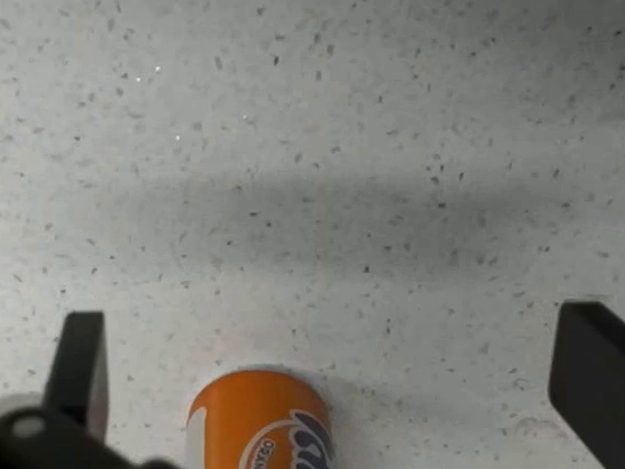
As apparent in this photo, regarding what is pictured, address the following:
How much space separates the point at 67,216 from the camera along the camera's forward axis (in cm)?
28.2

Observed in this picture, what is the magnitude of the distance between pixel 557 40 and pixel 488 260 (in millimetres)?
79

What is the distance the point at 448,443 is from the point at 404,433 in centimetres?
1.9

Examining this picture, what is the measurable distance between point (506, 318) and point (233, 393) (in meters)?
0.104

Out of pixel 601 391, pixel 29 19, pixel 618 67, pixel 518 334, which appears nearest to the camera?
pixel 601 391

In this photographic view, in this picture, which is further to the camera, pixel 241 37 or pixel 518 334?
pixel 518 334

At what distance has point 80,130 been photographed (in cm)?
26.6

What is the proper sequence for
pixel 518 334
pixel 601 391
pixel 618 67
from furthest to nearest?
1. pixel 518 334
2. pixel 618 67
3. pixel 601 391

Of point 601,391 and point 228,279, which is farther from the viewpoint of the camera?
point 228,279

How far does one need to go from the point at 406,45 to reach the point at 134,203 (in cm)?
10.3

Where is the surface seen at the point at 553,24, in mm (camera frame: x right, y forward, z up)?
(70, 264, 62)

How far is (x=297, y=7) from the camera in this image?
253mm

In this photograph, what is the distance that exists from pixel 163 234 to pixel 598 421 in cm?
17.1

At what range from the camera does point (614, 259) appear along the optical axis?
309 mm

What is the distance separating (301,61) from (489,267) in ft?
0.336

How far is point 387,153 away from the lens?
281 millimetres

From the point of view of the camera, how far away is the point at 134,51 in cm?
25.5

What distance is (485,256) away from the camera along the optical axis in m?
0.305

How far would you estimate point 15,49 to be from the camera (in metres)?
0.250

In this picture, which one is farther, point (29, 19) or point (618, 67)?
point (618, 67)

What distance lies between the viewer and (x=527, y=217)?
0.298 m

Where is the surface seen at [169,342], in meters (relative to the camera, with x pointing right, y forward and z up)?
(-0.055, 0.314, -0.042)

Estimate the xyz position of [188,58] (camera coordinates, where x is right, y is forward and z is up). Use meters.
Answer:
(-0.039, 0.258, 0.055)
